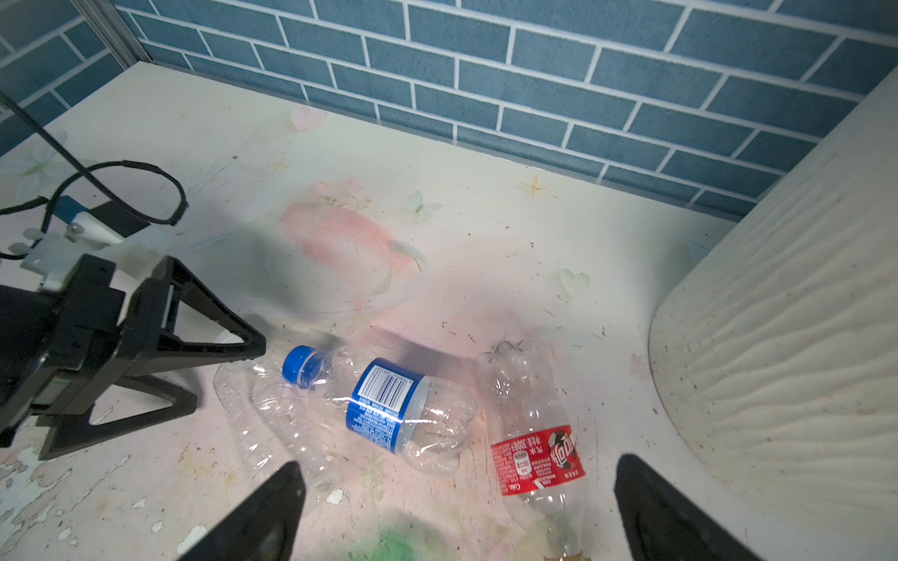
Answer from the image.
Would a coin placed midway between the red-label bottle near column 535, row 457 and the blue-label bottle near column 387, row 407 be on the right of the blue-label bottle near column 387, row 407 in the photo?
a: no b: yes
b
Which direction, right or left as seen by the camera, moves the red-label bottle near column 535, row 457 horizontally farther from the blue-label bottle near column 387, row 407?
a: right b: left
a
